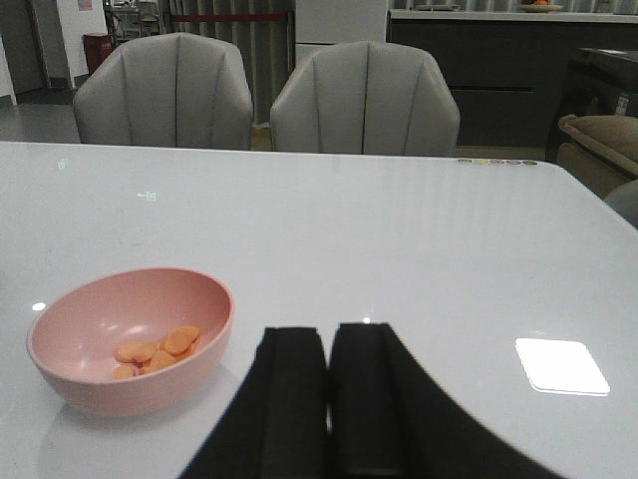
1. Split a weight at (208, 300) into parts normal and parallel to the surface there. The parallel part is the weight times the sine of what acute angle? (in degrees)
73
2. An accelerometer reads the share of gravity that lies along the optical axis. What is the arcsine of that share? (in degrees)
27
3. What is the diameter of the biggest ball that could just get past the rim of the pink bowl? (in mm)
125
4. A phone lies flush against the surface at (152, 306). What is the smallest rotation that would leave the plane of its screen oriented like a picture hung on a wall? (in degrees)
33
